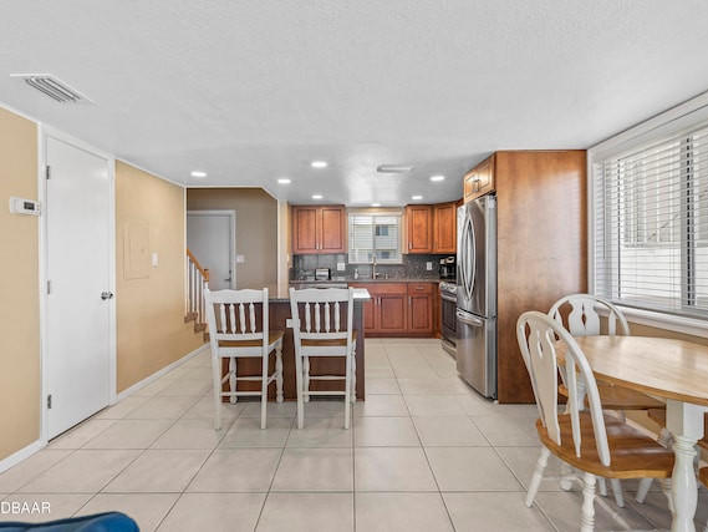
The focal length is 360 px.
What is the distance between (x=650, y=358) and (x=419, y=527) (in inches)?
53.6

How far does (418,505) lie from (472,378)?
187 centimetres

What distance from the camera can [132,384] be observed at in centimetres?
345

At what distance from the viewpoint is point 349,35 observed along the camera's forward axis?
1.57 meters

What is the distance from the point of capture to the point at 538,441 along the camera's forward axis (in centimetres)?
254

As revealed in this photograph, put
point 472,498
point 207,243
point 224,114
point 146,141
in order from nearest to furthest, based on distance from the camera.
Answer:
point 472,498 < point 224,114 < point 146,141 < point 207,243

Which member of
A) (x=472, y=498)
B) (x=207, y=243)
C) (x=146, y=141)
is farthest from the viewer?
(x=207, y=243)

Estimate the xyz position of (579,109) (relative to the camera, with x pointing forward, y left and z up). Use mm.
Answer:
(2372, -1460, 1017)

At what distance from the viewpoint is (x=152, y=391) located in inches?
137

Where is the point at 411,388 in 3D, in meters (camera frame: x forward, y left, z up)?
(3.61, -0.57, -1.22)

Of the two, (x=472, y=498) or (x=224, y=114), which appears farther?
(x=224, y=114)

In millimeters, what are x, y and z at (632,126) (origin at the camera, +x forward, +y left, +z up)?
(2710, -2059, 1030)

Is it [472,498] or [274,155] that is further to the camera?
[274,155]

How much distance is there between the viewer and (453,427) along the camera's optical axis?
2.75m

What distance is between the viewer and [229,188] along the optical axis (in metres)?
6.04

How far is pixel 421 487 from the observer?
2020 mm

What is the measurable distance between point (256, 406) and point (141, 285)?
1709 millimetres

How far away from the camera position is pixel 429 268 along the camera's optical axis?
6460mm

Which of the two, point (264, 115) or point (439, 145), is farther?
point (439, 145)

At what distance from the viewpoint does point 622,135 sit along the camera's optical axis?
2804 millimetres

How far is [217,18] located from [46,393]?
2.67m

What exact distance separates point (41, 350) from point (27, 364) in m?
0.13

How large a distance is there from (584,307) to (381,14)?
244cm
